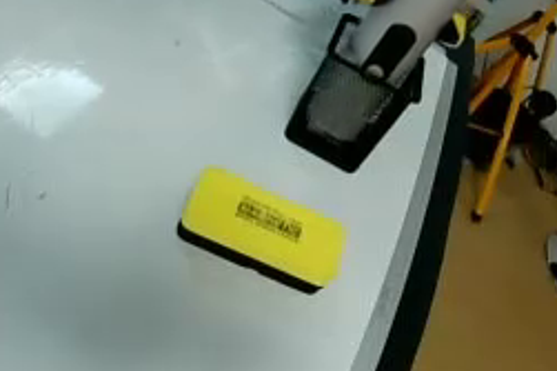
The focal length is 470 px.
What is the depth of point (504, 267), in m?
1.563
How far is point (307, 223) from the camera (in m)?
0.320
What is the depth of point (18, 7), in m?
0.392
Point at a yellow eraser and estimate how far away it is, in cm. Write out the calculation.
Location: (245, 223)
Endpoints: (189, 198), (339, 266)
Apparent size = sqrt((339 - 189)^2 + (266 - 198)^2) = 165 px
Actual size ≈ 11.0 cm
Distance = focal length * actual size / apparent size = 470 * 11.0 / 165 = 31.3 cm
